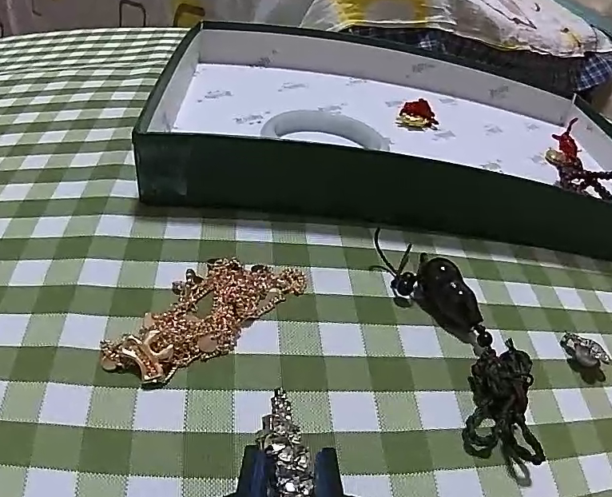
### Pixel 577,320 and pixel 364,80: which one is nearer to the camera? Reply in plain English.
Pixel 577,320 sits closer.

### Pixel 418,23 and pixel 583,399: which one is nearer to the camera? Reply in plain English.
Pixel 583,399 sits closer.

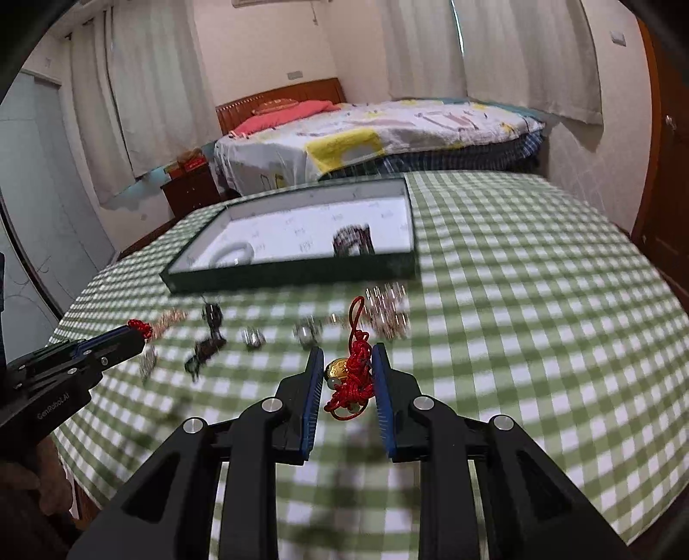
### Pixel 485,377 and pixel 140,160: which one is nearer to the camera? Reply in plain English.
Pixel 485,377 sits closer.

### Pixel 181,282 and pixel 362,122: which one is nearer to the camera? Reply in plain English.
Pixel 181,282 sits closer.

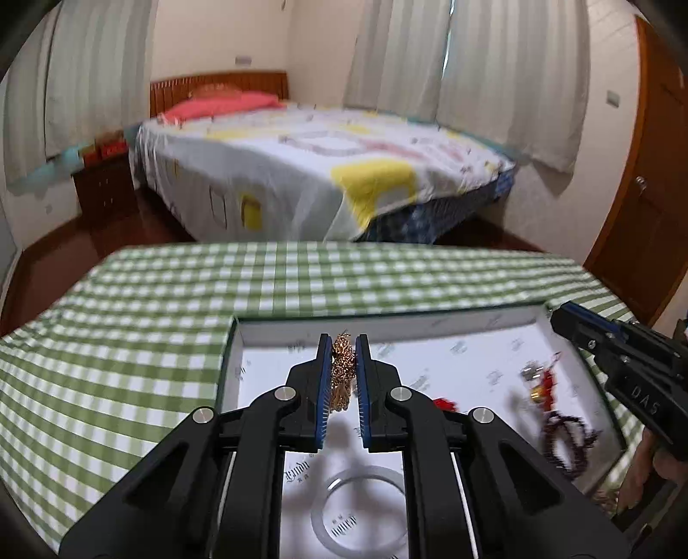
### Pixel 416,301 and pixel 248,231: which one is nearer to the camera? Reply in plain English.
Pixel 416,301 sits closer.

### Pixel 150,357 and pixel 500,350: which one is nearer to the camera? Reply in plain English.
Pixel 150,357 sits closer.

